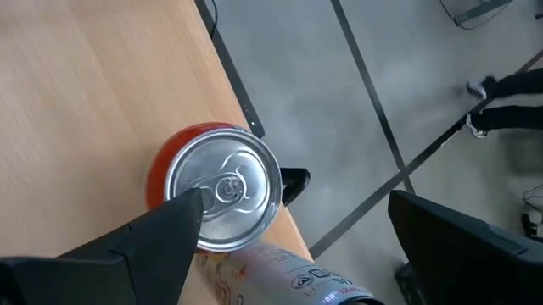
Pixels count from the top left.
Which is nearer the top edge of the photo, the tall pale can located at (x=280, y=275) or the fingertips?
The fingertips
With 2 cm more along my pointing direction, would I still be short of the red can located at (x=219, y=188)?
No
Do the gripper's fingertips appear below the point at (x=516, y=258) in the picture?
No
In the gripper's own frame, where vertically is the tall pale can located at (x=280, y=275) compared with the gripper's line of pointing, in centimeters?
5.1 cm down
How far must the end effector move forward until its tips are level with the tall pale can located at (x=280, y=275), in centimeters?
1.1 cm
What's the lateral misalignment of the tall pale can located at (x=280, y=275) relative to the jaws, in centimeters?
0.9 cm left
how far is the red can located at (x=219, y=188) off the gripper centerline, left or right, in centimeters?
3.5 cm left
